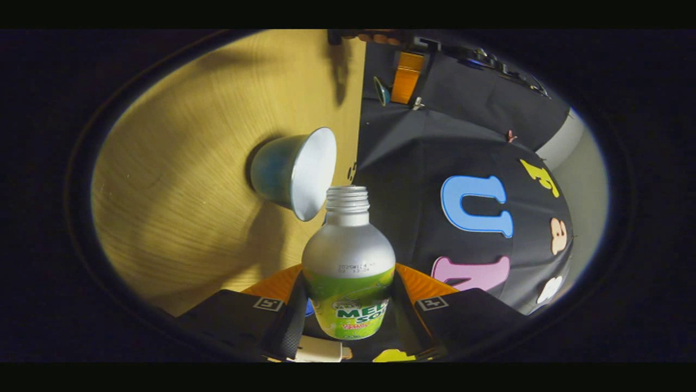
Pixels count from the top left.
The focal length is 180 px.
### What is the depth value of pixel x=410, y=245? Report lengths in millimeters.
The camera is 519 mm from pixel x=410, y=245.

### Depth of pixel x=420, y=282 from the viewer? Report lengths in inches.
It's about 3.9 in away.

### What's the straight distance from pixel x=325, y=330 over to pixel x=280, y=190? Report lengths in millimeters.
That's roughly 148 mm.

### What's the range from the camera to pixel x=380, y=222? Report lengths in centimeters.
Depth: 59.0 cm.

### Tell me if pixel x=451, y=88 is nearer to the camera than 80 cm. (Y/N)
Y

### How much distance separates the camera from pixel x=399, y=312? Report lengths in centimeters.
Close to 8.3 cm.

